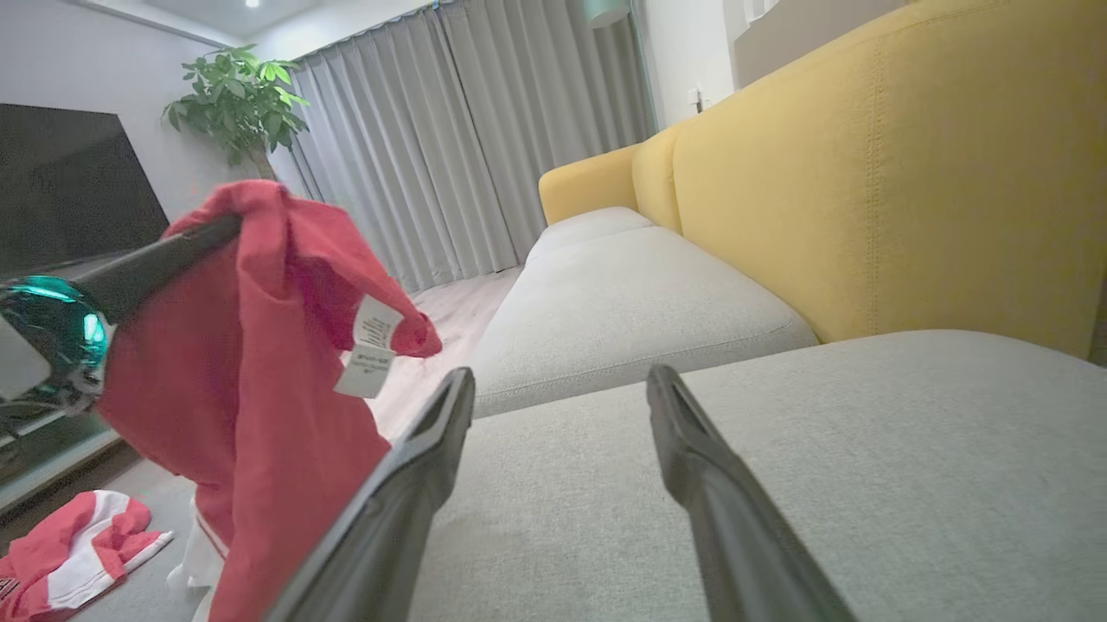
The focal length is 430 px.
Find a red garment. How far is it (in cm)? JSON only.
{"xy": [259, 389], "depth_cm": 21.6}
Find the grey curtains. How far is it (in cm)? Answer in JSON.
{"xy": [450, 148], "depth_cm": 342.1}
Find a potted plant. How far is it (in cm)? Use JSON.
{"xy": [233, 104], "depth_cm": 259.4}
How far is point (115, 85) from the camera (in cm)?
219.6
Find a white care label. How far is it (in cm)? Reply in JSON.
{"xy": [367, 353], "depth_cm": 24.6}
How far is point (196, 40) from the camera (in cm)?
279.4
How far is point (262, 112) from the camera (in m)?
2.699
